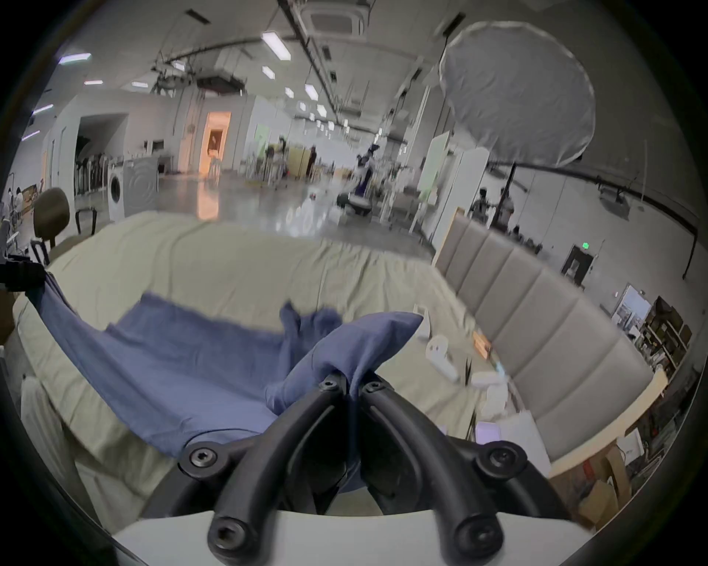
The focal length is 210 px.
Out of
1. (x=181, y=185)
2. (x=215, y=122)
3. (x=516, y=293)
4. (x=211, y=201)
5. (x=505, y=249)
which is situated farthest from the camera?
(x=215, y=122)

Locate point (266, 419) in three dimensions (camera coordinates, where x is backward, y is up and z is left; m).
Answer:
(-0.292, -0.235, 0.153)

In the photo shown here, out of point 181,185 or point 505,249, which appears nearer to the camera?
point 505,249

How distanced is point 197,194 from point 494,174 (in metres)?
10.42

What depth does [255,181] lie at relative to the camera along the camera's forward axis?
514.8cm

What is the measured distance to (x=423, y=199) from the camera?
352.6cm

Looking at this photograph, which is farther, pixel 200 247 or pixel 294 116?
pixel 294 116

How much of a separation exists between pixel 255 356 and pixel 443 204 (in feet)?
12.10

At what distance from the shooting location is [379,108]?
5.61 meters

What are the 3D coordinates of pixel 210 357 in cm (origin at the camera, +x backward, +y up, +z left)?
(-35.5, -15.6, 30.3)

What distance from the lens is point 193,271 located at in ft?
1.86

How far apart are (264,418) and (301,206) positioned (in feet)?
12.94

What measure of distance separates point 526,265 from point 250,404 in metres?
0.83

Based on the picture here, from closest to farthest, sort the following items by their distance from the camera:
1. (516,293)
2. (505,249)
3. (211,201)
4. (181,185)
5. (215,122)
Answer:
(516,293)
(505,249)
(211,201)
(181,185)
(215,122)

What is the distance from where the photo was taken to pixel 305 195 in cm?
474.4

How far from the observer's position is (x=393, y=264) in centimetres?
103.5

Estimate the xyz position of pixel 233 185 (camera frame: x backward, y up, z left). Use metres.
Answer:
(-4.398, 2.505, 3.076)

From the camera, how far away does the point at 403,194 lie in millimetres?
3632

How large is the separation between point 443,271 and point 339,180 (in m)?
6.42

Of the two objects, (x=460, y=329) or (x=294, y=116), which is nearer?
(x=460, y=329)

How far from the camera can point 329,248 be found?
100.1 centimetres

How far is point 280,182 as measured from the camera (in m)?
5.55

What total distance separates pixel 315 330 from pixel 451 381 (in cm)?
37.6
